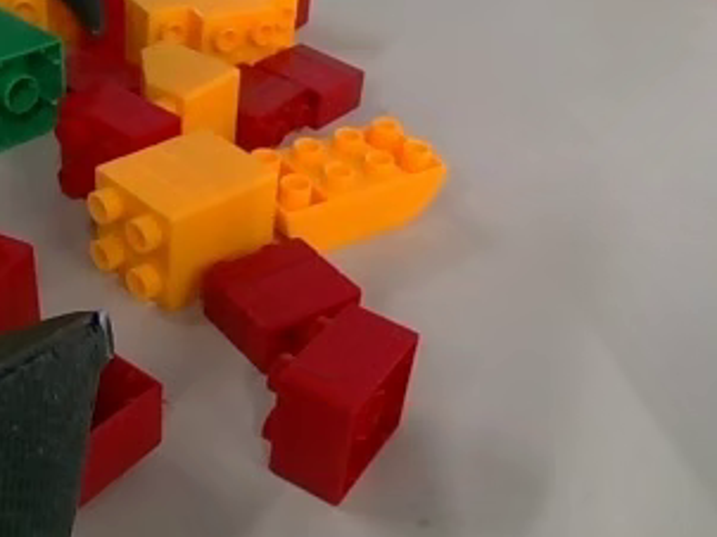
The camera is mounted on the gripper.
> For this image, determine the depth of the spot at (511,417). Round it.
23 cm.
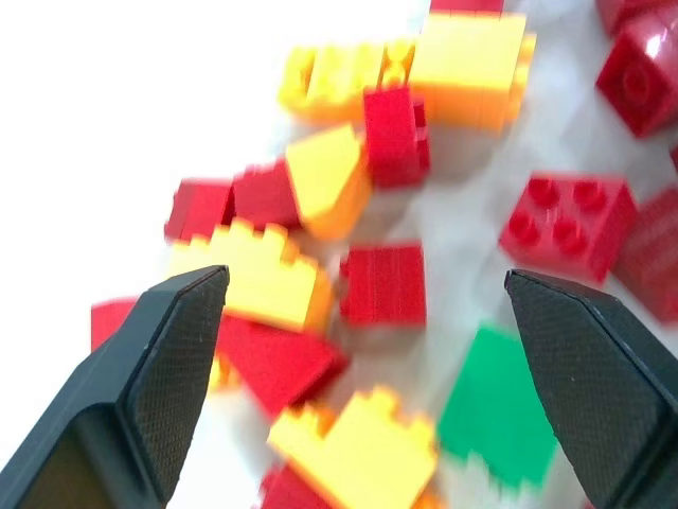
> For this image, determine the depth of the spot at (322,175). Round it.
15 cm.
